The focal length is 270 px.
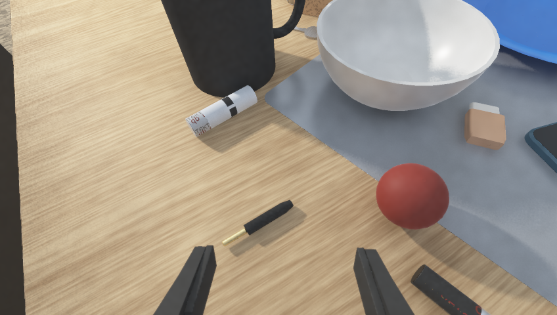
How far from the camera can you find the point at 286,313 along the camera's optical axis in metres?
0.161

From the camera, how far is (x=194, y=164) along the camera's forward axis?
0.223m

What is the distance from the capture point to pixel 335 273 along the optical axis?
172mm

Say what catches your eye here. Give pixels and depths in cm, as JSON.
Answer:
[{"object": "key", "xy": [308, 32], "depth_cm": 31.4}, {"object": "plug", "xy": [261, 221], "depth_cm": 18.5}, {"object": "ball", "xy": [412, 196], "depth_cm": 15.6}, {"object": "mug", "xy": [228, 41], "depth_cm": 21.6}, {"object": "bowl", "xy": [404, 50], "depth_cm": 27.4}, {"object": "battery", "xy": [445, 293], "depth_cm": 15.1}]

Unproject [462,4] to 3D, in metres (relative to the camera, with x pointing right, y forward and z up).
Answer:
(0.159, 0.231, 0.132)

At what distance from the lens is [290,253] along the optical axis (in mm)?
180

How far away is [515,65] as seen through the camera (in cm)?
27.0

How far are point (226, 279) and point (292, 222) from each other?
2.26 inches

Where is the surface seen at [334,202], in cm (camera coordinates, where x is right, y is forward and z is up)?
(4.1, 19.9, -3.3)

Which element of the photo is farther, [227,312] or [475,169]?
[475,169]

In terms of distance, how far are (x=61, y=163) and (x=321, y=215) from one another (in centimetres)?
22.5

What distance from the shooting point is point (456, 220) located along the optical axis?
18.7 centimetres

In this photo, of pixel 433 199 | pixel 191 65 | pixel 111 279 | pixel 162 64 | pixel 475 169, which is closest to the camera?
pixel 433 199

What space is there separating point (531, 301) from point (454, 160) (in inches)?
3.93

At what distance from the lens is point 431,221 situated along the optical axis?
0.522 feet

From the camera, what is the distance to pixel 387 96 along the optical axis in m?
0.195

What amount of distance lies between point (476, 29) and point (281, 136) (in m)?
0.186

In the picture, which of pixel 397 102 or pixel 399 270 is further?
pixel 397 102
